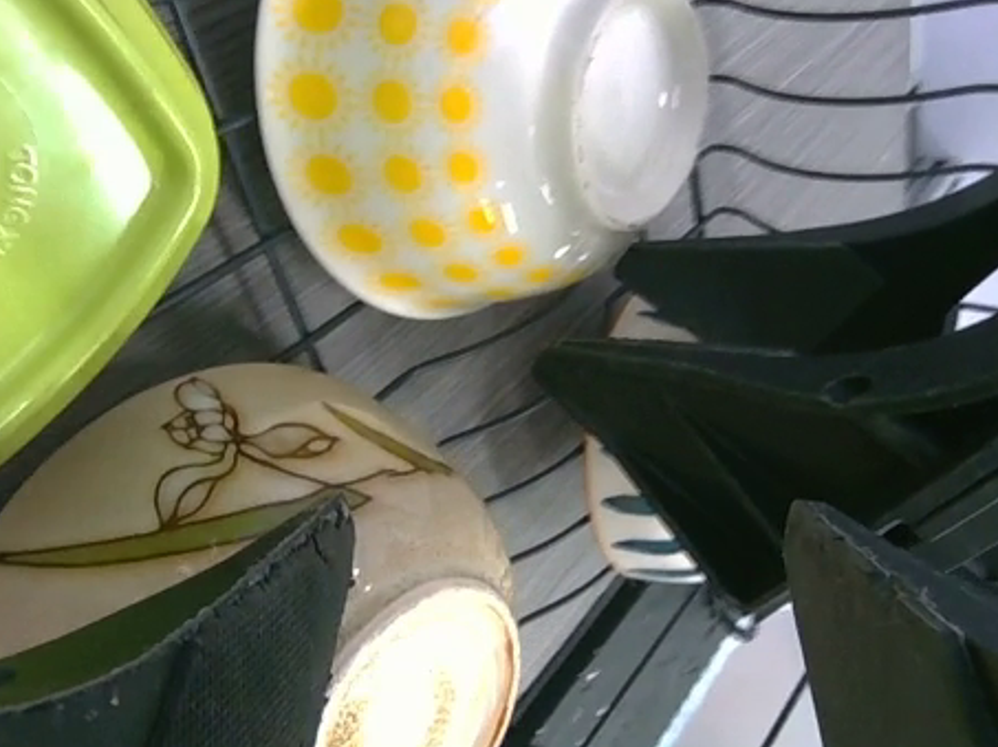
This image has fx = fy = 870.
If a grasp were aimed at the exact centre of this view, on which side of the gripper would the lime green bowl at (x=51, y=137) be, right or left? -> left
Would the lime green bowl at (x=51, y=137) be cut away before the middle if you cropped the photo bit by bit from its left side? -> yes
